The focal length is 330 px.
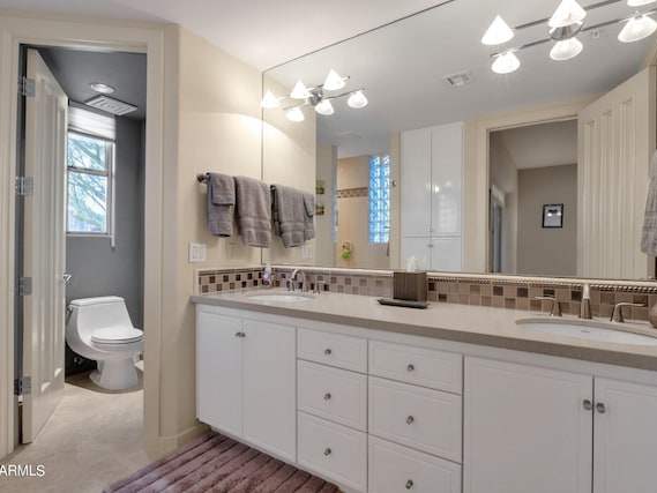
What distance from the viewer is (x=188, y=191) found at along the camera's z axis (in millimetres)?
1883

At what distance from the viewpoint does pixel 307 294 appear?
2.06 meters

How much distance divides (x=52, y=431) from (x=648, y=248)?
3.16m

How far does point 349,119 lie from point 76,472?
7.90 ft

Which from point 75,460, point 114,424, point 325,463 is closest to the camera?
point 325,463

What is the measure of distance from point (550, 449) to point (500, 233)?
918mm

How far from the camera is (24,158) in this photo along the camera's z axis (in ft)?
6.03

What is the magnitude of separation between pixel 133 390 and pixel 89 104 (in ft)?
7.94

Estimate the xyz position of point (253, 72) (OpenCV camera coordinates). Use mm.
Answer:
(-524, -1219, 2331)

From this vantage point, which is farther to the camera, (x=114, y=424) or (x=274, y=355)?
(x=114, y=424)

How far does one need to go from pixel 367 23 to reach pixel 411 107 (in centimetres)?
52

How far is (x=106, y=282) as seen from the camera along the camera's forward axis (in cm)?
304

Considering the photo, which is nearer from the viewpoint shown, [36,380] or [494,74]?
[494,74]

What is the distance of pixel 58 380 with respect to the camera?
232 cm

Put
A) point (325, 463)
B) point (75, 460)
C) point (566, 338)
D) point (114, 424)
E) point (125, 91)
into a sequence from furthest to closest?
point (125, 91) > point (114, 424) > point (75, 460) > point (325, 463) > point (566, 338)

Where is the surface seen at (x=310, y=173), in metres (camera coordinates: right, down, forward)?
(-0.13, -0.50, 2.30)

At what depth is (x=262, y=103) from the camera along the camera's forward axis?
7.61 ft

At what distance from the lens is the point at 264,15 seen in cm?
177

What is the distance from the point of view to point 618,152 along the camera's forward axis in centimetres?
134

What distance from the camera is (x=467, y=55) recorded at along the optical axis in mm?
1690

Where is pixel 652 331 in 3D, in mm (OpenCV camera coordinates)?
(1066, 281, 1083)

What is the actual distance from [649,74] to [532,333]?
3.75 ft

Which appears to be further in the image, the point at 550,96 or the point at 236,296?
the point at 236,296
